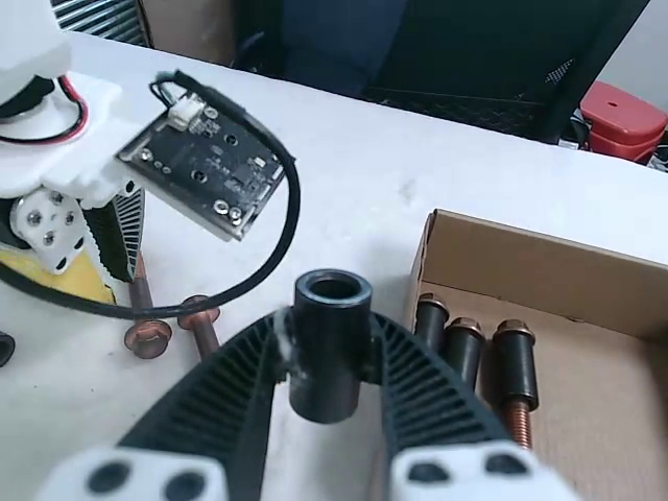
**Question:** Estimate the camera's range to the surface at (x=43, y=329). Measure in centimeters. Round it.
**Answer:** 21 centimeters

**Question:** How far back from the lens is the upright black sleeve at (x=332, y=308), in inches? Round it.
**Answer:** 4 inches

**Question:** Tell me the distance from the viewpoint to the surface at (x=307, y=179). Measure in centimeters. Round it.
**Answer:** 32 centimeters

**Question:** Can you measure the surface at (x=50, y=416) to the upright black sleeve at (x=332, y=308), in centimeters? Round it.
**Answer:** 14 centimeters

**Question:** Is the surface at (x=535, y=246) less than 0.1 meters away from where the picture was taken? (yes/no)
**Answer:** no

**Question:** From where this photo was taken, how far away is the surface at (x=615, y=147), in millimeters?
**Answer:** 1072 millimeters

